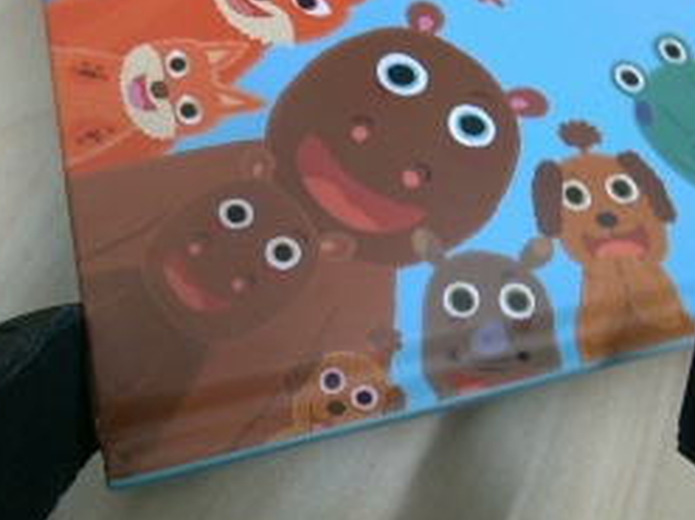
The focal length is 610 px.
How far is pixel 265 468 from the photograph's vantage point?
11.8 cm

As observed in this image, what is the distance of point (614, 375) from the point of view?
13.9 centimetres

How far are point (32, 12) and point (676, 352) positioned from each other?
17.2 cm

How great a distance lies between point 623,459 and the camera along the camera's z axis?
0.436 ft

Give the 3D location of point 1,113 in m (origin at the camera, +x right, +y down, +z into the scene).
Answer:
(-0.076, -0.032, 0.133)

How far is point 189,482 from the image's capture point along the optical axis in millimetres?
114

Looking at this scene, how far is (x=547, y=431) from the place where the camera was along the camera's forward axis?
0.132 meters

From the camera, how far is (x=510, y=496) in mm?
125

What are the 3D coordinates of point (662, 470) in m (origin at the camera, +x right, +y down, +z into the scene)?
(0.069, 0.046, 0.134)

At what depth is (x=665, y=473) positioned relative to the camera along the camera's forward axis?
5.26 inches

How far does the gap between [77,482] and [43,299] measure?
0.037 m

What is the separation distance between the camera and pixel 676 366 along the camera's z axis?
0.143 meters

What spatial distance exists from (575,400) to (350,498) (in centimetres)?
5.5

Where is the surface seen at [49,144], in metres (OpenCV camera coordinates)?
(-0.065, -0.025, 0.132)

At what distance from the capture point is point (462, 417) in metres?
0.129
